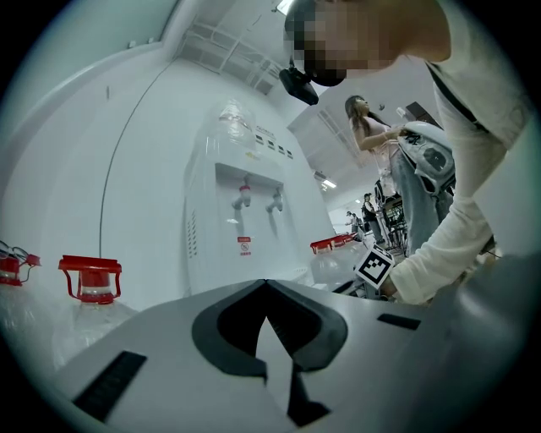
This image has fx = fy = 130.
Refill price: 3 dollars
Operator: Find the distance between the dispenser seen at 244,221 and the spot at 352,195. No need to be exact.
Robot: 7278 mm
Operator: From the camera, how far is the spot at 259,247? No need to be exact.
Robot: 310 mm
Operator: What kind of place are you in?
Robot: A bright indoor room with white walls
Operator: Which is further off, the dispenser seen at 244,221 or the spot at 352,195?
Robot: The spot at 352,195
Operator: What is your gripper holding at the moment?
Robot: Nothing that can be seen
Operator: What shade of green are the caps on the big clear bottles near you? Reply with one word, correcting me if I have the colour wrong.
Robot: Red
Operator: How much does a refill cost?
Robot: A refill costs 3 dollars.
